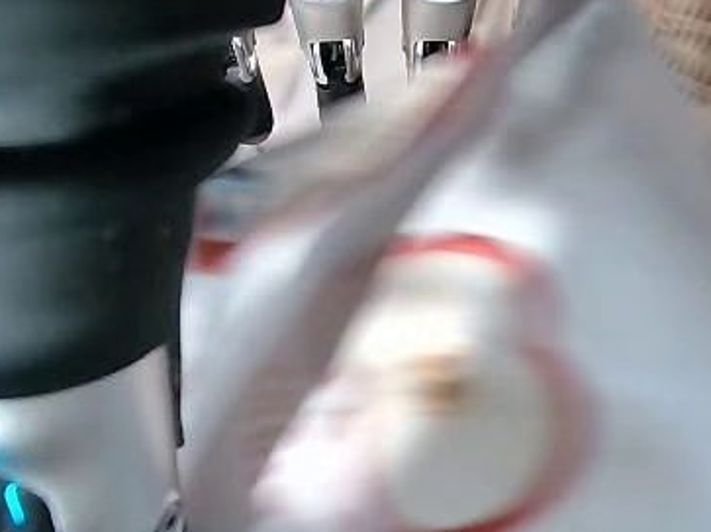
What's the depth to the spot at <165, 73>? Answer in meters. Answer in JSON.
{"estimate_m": 0.058}

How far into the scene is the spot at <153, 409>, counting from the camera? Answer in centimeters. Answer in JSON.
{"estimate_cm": 8.0}

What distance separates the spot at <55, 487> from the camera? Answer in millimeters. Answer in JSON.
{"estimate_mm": 78}

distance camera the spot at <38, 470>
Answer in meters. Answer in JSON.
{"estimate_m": 0.075}

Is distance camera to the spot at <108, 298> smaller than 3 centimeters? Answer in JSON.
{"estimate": false}

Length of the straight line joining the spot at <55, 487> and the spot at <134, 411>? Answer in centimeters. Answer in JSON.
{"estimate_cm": 1.4}

